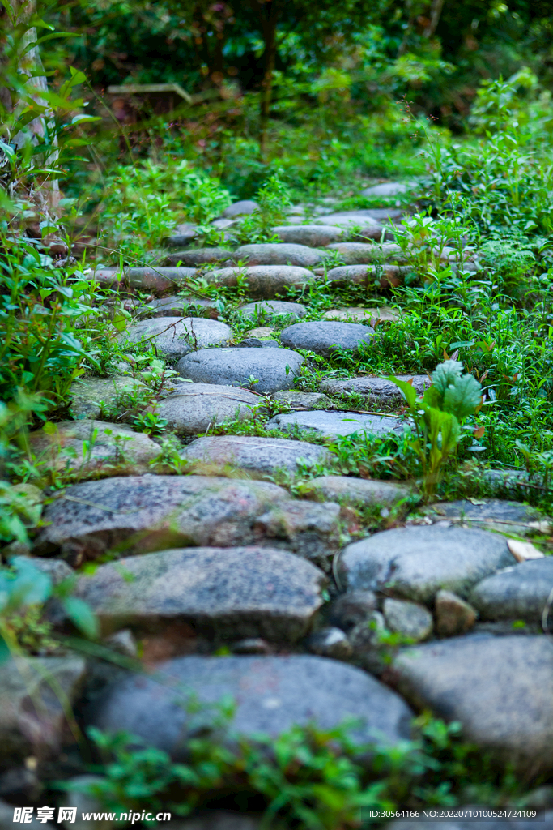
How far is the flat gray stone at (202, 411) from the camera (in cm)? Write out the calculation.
Edges: (155, 410), (251, 413)
Real span ≈ 33.9 cm
Span in pixels = √((251 - 155)² + (413 - 410)²) = 96 px
Focal length ≈ 590 px
Distance = focal length · real span / span in pixels = 590 · 33.9 / 96 = 208.3 cm
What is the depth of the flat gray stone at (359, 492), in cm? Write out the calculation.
Edges: (309, 481), (409, 494)
Real span ≈ 28.1 cm
Span in pixels = √((409 - 309)² + (494 - 481)²) = 101 px
Distance = focal length · real span / span in pixels = 590 · 28.1 / 101 = 164.1 cm
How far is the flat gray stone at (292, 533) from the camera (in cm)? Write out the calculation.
Edges: (253, 528), (341, 528)
Real span ≈ 21.9 cm
Span in pixels = 341 - 253 = 88 px
Distance = focal length · real span / span in pixels = 590 · 21.9 / 88 = 146.8 cm
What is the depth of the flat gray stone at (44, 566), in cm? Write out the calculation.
Edges: (17, 556), (73, 572)
Real span ≈ 12.7 cm
Span in pixels = √((73 - 17)² + (572 - 556)²) = 58 px
Distance = focal length · real span / span in pixels = 590 · 12.7 / 58 = 129.2 cm
